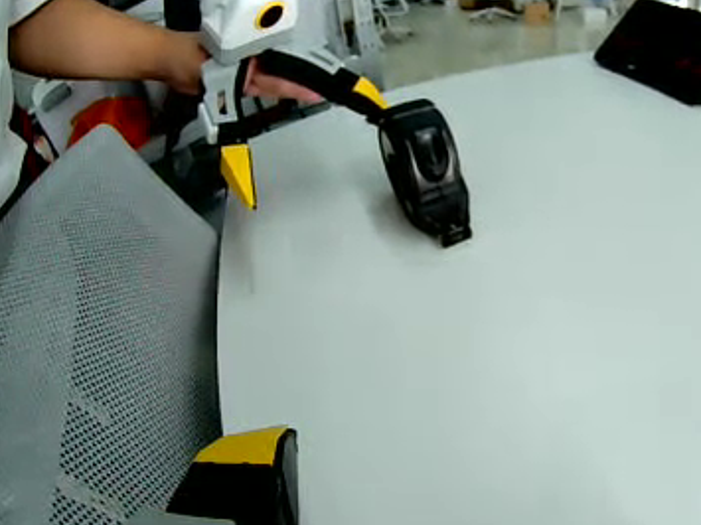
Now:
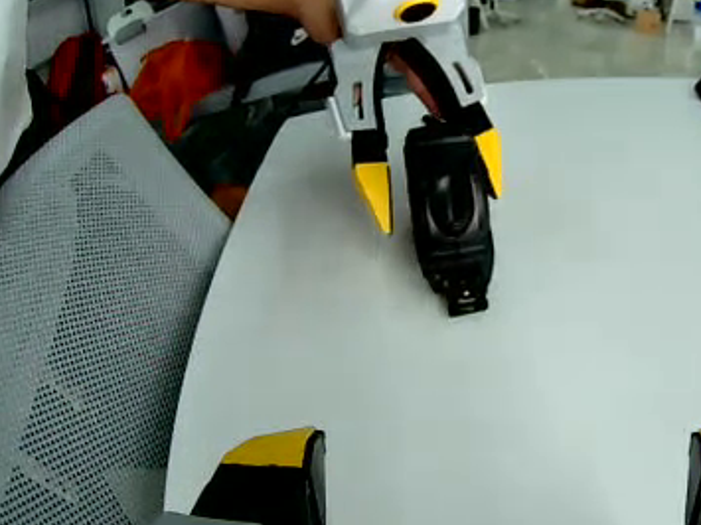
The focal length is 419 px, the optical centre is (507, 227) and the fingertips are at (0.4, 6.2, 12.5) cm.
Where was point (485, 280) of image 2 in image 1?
[466, 215]
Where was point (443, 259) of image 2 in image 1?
[430, 203]
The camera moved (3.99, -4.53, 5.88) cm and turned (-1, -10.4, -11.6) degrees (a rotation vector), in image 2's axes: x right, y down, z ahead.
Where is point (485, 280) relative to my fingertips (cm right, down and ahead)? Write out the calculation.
Same point in image 1: (466, 215)
Lens distortion: small
With the camera's turn undone = (466, 215) rotated by (1, 10.4, 11.6) degrees = (546, 207)
Disparity in y = 207 - 280 = -73 px
Pixels from centre = 207 - 227 = -20 px
Depth = (focal length × move down - pixels from centre × move ahead) / disparity = (419 × (-4.53) - (-20) × 5.88) / (-73) = (-1898.07 - (-117.6)) / (-73) = -1780.47 / (-73) = 24.4 cm
Right of the camera = (x - centre x) × depth / focal length = (485 - 507) × 24.4 / 419 = -1.3 cm
Down from the camera = (y - centre y) × depth / focal length = (280 - 227) × 24.4 / 419 = 3.1 cm
From the fingertips = (right, down, depth) - fingertips = (-1.3, 3.1, 24.4) - (0.4, 6.2, 12.5) = (-1.7, -3.1, 11.9) cm
Would closing now pinch that exact spot? no
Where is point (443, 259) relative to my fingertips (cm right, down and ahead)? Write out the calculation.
Same point in image 1: (430, 203)
Lens distortion: small
With the camera's turn undone = (430, 203) rotated by (1, 10.4, 11.6) degrees = (513, 189)
Disparity in x = 513 - 443 = 70 px
Pixels from centre = 513 - 507 = 6 px
Depth = (focal length × move right - pixels from centre × move ahead) / disparity = (419 × 3.99 - 6 × 5.88) / 70 = (1671.81 - 35.28) / 70 = 1636.53 / 70 = 23.4 cm
Right of the camera = (x - centre x) × depth / focal length = (443 - 507) × 23.4 / 419 = -3.6 cm
Down from the camera = (y - centre y) × depth / focal length = (259 - 227) × 23.4 / 419 = 1.8 cm
From the fingertips = (right, down, depth) - fingertips = (-3.6, 1.8, 23.4) - (0.4, 6.2, 12.5) = (-4.0, -4.4, 10.9) cm
Would closing now pinch that exact spot? no
